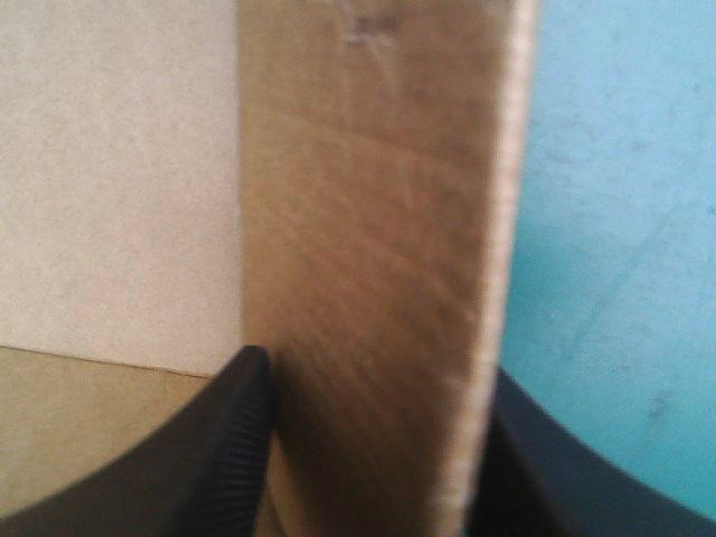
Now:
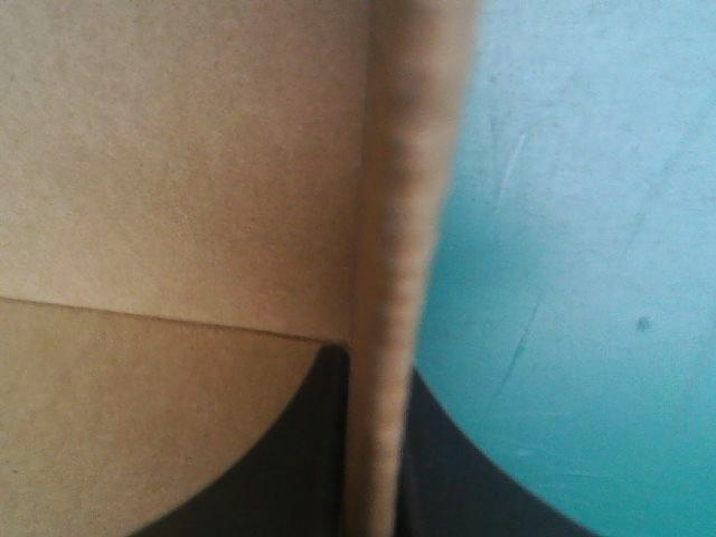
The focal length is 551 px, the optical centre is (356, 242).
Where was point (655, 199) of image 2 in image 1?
[563, 362]
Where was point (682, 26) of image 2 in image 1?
[587, 205]
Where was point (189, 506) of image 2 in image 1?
on the gripper
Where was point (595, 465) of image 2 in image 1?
out of view
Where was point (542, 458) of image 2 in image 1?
out of view
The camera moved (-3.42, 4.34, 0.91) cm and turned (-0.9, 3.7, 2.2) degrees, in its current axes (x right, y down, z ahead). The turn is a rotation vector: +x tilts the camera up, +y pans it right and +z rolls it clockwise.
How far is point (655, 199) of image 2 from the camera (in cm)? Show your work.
Match in image 1: (563, 362)
Lens distortion: small
Without the rotation = (563, 362) rotated by (0.9, -3.7, -2.2) degrees = (527, 343)
Shift in y = 343 − 199 = 144 px
Pixels from centre = 343 − 242 = 101 px
Depth = (focal length × move down − pixels from centre × move ahead) ÷ shift = (551 × 4.34 − 101 × 0.91) ÷ 144 = (2391.34 − 91.91) ÷ 144 = 2299.43 ÷ 144 = 16.0 cm
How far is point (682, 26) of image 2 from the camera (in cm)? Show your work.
Match in image 1: (587, 205)
Lens distortion: small
Without the rotation = (587, 205) rotated by (0.9, -3.7, -2.2) degrees = (545, 189)
Shift in y = 189 − 26 = 163 px
Pixels from centre = 189 − 242 = -53 px
Depth = (focal length × move down − pixels from centre × move ahead) ÷ shift = (551 × 4.34 − (-53) × 0.91) ÷ 163 = (2391.34 − (-48.23)) ÷ 163 = 2439.57 ÷ 163 = 15.0 cm
